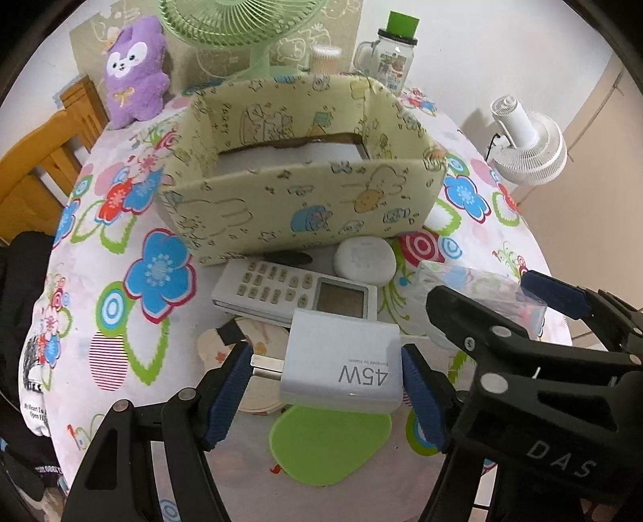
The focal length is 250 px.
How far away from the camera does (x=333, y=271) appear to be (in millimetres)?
212

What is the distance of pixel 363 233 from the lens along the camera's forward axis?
204 millimetres

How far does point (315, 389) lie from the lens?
0.319 feet

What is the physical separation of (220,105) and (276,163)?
3.63 inches

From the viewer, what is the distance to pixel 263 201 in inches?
5.47

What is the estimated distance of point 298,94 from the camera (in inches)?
7.75

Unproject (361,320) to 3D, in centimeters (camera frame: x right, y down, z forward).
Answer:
(1.8, 2.0, 11.9)

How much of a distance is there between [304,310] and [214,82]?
513mm

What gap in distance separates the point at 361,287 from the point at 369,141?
0.557ft

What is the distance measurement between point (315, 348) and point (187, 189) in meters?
0.108

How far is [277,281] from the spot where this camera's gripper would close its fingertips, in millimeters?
68

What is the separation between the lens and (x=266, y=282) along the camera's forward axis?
0.581ft

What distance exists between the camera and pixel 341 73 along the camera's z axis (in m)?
0.396

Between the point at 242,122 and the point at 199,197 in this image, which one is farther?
the point at 242,122

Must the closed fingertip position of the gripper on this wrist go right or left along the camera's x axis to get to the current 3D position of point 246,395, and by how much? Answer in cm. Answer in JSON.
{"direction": "left", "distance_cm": 5.5}

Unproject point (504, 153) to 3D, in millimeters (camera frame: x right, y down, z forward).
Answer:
(541, -381, 518)

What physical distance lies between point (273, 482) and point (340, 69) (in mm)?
679

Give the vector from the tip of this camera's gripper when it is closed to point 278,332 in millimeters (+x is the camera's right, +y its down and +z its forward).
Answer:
(-33, 4, 49)

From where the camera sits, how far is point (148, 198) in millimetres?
223

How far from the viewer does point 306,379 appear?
98 mm

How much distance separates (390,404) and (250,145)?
0.914 feet

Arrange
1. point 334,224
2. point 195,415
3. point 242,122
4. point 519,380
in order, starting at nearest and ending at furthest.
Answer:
point 519,380 → point 195,415 → point 334,224 → point 242,122

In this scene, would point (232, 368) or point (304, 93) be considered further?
point (304, 93)

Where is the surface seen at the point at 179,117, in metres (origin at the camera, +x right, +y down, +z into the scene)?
(-0.240, -0.271, 0.290)

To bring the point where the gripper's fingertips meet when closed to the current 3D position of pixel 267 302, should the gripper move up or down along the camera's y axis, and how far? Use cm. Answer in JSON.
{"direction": "up", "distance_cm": 1.9}

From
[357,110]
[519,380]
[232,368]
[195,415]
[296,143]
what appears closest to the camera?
[519,380]
